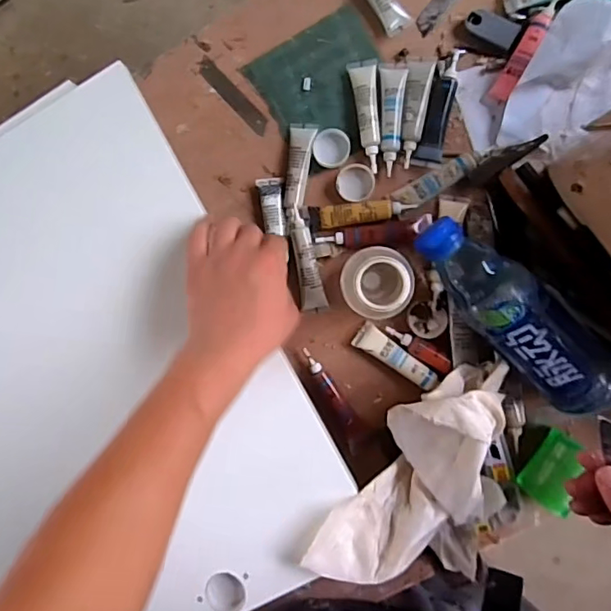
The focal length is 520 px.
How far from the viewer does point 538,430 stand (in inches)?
20.18

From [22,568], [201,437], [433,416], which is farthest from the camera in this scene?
[433,416]

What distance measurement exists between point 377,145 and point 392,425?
0.26m

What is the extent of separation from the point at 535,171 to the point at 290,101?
0.777 ft

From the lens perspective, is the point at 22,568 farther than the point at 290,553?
No

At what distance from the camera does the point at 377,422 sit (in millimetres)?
518

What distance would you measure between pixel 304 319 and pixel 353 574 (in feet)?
0.72

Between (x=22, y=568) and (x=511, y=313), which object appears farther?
(x=511, y=313)

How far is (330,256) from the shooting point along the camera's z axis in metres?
0.51

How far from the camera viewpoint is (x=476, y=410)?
1.414ft

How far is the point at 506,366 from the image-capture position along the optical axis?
0.47 m

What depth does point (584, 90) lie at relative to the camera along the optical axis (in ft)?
1.58

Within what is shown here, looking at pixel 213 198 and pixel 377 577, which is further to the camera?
pixel 213 198

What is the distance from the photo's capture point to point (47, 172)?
583 millimetres

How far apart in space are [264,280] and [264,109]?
0.711 feet

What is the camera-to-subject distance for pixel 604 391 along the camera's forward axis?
1.486 feet

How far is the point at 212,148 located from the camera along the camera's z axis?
512 mm

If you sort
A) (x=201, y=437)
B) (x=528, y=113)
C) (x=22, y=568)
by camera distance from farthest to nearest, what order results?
(x=528, y=113), (x=201, y=437), (x=22, y=568)

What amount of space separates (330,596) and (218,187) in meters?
0.41

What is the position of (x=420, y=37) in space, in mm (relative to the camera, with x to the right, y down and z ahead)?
(110, -257, 491)

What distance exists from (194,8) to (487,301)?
3.638 ft

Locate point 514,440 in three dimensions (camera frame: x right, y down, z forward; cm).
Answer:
(18.9, 12.1, 50.5)

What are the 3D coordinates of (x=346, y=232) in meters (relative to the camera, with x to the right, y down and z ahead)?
(0.038, -0.070, 0.499)
